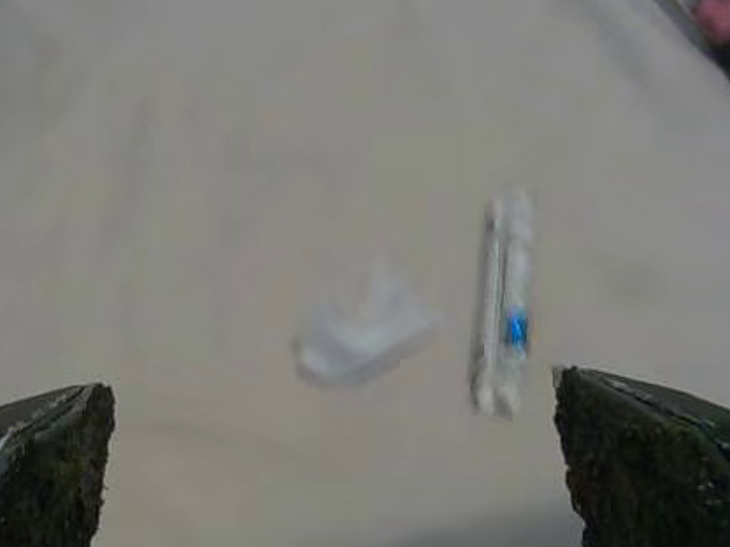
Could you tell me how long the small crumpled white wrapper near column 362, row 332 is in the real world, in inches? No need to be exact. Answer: around 3 in
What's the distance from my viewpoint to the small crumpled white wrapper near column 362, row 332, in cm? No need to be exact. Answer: About 43 cm from the camera.
